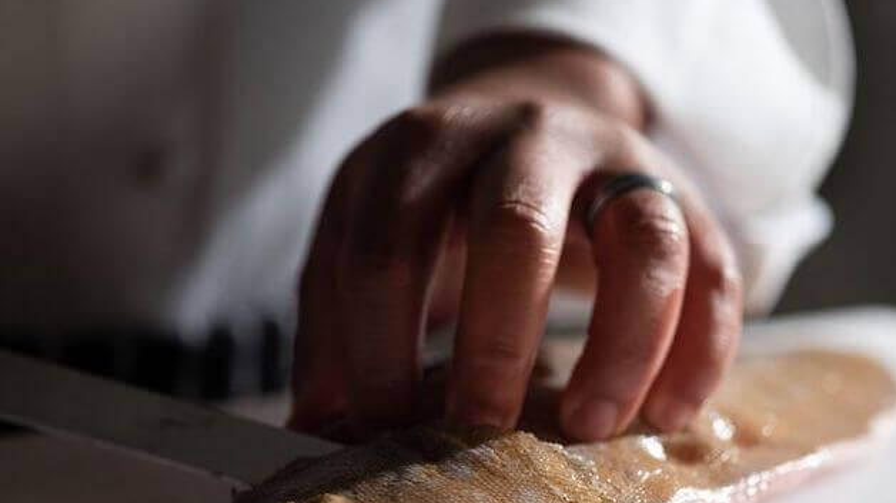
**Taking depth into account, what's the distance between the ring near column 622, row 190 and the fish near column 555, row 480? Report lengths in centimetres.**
8.5

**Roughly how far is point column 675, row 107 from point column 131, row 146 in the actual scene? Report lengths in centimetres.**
17.0

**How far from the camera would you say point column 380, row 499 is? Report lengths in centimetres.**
39.8

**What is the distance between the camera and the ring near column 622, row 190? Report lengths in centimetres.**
46.3

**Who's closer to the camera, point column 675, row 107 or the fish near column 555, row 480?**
fish near column 555, row 480

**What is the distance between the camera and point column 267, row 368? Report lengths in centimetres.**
61.3

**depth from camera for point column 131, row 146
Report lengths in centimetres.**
58.5

